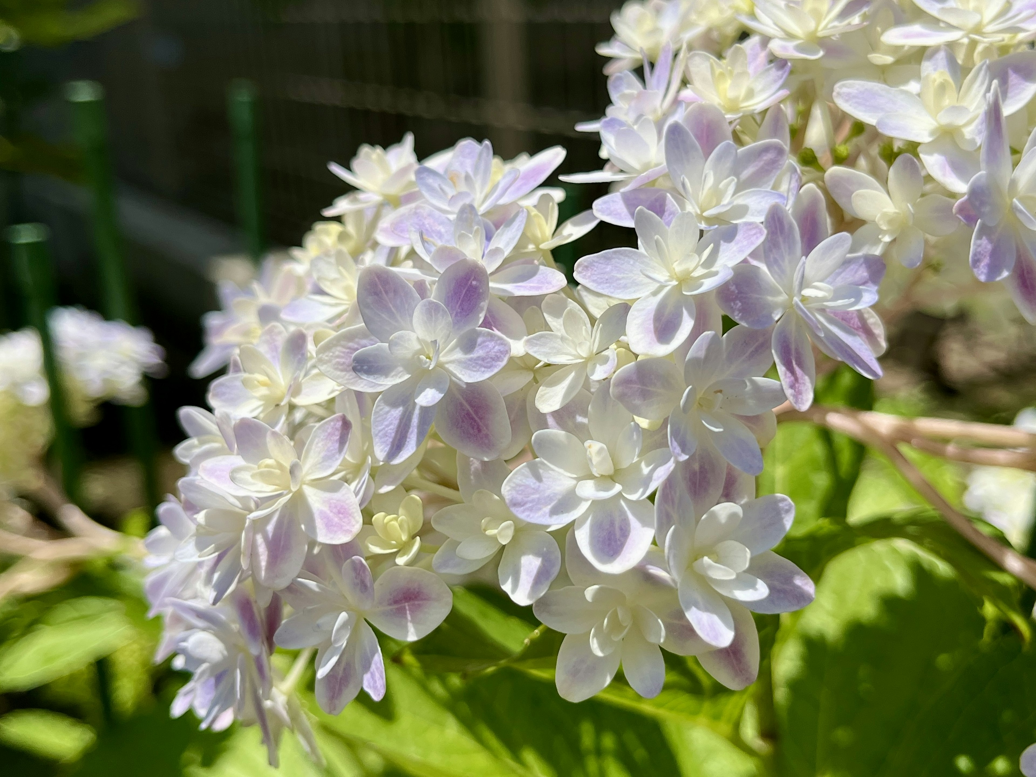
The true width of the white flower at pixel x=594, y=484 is 33 millimetres.
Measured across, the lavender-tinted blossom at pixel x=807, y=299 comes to 38 millimetres.
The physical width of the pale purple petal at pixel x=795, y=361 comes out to 7 millimetres.
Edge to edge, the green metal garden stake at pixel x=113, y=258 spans 11 millimetres.
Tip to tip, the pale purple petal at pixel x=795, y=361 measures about 18 millimetres.
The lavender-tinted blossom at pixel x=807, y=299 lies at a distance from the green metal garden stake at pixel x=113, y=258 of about 398 millimetres.
